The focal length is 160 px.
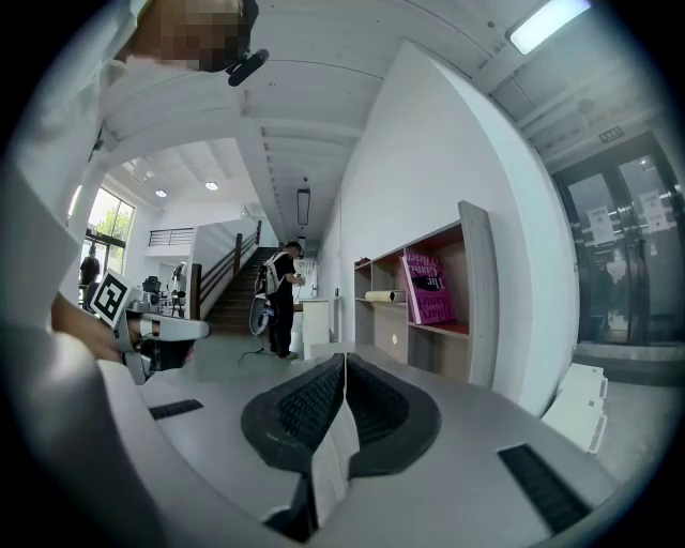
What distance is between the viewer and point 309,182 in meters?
2.421

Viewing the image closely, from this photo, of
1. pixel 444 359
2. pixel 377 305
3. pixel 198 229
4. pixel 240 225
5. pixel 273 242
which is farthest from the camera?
pixel 273 242

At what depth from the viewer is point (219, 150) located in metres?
3.150

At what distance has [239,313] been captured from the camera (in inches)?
125.14

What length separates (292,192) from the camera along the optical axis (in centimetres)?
265.4

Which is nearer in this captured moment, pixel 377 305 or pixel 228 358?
pixel 377 305

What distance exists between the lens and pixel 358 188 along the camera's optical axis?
1549 mm

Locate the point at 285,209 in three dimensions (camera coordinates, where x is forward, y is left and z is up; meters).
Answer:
(3.212, 1.271, 1.388)

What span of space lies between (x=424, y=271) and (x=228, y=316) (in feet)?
12.720

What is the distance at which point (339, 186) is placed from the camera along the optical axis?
8.021ft

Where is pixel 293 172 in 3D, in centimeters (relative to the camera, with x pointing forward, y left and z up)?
(218.1, 77.8, 155.0)

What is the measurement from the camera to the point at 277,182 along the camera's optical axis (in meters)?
2.356

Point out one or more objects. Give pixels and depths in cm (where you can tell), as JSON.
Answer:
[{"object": "book", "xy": [429, 289], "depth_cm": 48.9}, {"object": "person", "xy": [282, 299]}]

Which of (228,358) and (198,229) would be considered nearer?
(228,358)

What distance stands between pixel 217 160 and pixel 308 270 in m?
4.538

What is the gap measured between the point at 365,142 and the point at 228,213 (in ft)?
20.572

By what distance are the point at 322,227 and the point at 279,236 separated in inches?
48.20

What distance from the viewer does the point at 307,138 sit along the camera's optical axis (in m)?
1.588
